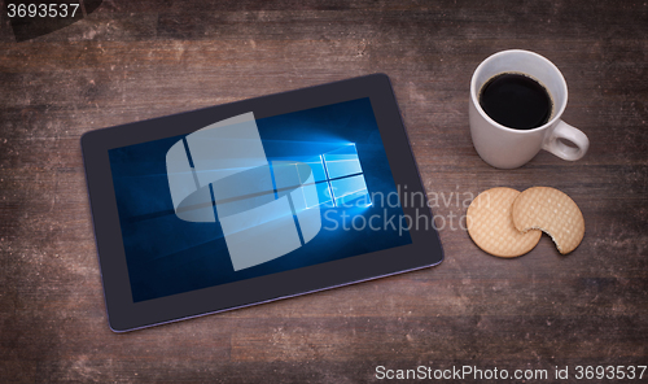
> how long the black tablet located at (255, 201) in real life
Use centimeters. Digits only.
26.5
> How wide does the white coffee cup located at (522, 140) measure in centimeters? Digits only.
7.8
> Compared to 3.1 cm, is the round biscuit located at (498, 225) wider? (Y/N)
Y
